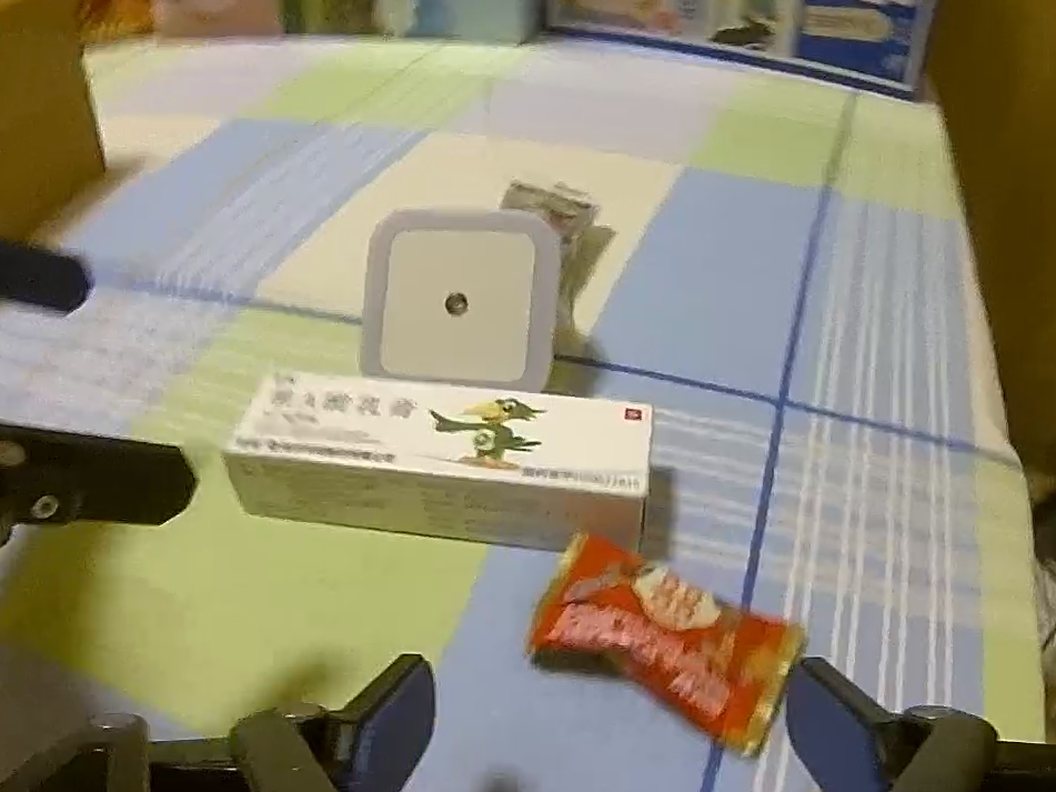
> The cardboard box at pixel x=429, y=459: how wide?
0.046 m
